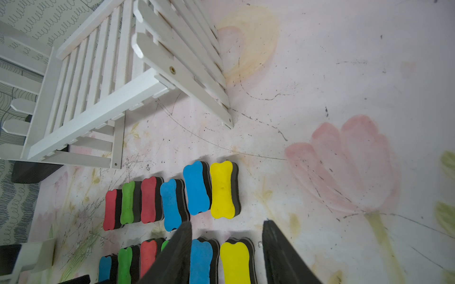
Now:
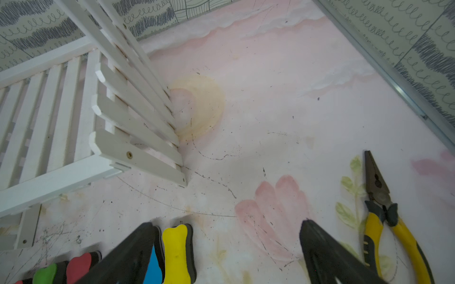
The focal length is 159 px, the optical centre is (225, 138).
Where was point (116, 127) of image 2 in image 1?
[159, 42]
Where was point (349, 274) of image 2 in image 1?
on the gripper
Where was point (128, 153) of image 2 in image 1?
[171, 67]
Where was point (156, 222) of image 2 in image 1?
[204, 159]
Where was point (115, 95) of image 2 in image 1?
[158, 12]
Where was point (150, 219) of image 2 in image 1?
[200, 156]
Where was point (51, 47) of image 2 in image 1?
hidden
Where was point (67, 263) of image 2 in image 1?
[141, 182]
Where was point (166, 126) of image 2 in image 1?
[213, 63]
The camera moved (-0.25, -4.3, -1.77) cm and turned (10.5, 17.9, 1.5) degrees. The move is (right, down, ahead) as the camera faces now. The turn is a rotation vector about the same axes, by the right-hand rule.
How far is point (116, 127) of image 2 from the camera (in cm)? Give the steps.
Same point in image 1: (159, 42)
Lens distortion: small, but non-square pixels can throw off triangulation
Estimated depth ≈ 14.5 cm
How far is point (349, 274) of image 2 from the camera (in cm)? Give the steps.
Same point in image 1: it moves with the camera, so can't triangulate
Estimated depth ≈ 6.0 cm
